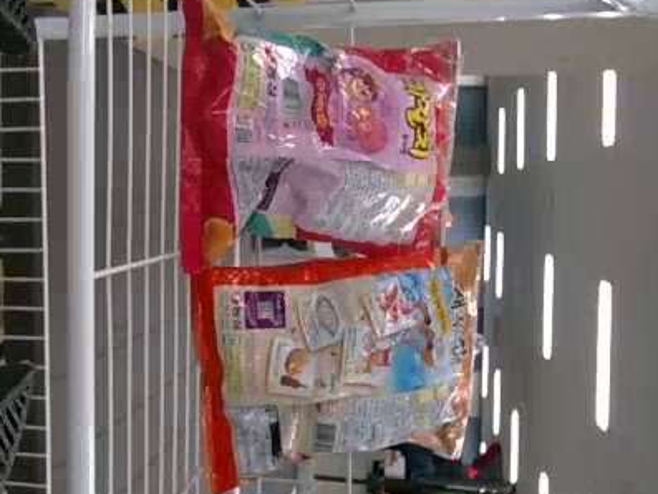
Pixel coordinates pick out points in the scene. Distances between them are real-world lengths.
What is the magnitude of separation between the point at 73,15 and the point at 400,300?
0.948ft

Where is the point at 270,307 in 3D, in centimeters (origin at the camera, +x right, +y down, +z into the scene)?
(-4.1, 4.2, 45.3)

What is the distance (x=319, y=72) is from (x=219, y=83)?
74 mm

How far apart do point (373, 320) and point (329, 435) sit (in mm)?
90

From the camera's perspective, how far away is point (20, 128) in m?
0.550

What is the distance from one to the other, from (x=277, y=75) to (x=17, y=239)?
0.311m

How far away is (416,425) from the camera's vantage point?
0.483 metres

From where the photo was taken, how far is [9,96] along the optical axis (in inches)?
21.78

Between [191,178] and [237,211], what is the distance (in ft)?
0.120

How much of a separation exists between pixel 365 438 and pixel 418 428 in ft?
0.129

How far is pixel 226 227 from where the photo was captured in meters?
0.410

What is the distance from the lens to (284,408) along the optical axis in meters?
0.464

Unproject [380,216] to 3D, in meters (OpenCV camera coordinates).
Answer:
(0.036, -0.022, 0.465)

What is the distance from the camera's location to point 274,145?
40.6cm

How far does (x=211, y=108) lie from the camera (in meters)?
0.398

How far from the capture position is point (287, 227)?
0.449m

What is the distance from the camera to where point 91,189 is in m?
0.288

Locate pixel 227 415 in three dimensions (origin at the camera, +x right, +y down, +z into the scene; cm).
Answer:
(-7.1, 11.8, 46.0)
